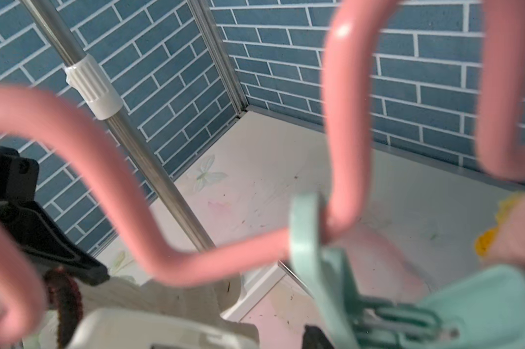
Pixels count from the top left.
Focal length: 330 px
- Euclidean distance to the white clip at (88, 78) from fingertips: 24.5 cm
